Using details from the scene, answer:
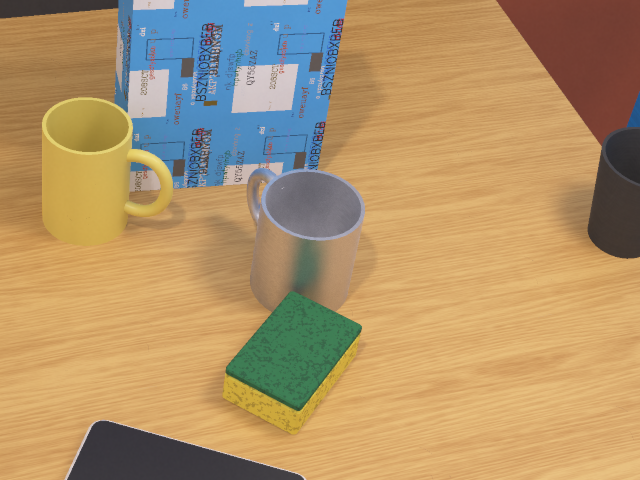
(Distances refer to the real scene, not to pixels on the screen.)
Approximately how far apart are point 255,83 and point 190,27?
0.079m

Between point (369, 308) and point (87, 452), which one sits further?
point (369, 308)

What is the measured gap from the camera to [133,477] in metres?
0.939

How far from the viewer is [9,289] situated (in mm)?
1057

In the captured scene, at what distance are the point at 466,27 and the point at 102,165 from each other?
487 mm

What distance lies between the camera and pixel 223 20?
105.2 centimetres

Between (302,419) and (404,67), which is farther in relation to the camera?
(404,67)

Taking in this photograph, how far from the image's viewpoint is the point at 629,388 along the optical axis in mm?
1069

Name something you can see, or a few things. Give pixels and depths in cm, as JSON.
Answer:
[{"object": "mug", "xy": [297, 254], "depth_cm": 102.7}]

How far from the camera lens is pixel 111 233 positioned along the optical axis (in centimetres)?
110.4

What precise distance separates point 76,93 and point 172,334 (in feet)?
0.963

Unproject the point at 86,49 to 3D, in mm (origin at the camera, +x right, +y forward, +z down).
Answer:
(-214, 1281, -174)

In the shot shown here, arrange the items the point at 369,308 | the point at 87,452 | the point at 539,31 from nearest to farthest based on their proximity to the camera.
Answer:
1. the point at 87,452
2. the point at 369,308
3. the point at 539,31

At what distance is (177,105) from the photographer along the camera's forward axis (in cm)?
109.9

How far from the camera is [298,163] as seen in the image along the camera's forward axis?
1175 millimetres

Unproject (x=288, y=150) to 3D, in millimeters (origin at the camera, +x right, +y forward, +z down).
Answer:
(-26, 1162, -74)

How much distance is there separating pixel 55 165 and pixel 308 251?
0.203 metres

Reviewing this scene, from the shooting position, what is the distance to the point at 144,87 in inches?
42.47
